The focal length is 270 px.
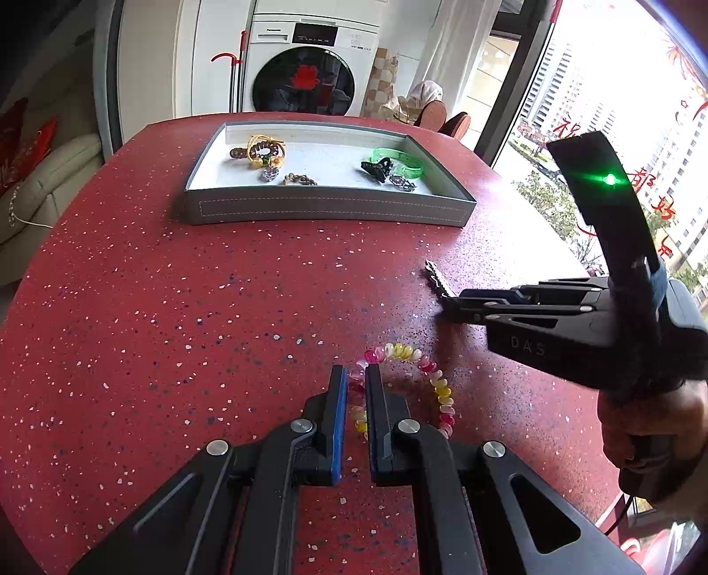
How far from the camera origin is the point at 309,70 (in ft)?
3.005

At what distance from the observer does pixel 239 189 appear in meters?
0.192

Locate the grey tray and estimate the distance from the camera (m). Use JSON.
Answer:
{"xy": [328, 206], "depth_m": 0.230}

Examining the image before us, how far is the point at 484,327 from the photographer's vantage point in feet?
0.668

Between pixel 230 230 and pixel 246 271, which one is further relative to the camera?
pixel 230 230

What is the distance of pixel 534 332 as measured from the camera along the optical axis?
10.1 cm

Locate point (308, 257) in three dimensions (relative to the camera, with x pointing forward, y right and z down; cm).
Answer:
(20.9, -3.8, -3.5)

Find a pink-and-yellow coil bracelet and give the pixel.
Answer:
[436, 381]

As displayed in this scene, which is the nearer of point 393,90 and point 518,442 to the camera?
point 518,442

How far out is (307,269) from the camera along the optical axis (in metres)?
0.202

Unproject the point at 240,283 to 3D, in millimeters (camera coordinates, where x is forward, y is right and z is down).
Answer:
(181, -83, -13)

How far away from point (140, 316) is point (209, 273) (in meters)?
0.063

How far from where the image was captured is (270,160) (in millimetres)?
274

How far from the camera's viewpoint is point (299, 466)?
6.6 centimetres

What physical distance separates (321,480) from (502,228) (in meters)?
0.361

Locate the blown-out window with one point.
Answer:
(620,89)

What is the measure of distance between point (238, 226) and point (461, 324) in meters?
0.202

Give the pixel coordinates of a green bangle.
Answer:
[398,160]

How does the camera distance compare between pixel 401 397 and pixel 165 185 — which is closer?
pixel 401 397

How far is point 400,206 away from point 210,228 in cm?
17.6

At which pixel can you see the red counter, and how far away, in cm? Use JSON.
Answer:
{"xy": [177, 310], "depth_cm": 15.6}

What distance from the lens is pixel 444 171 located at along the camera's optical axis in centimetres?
31.2
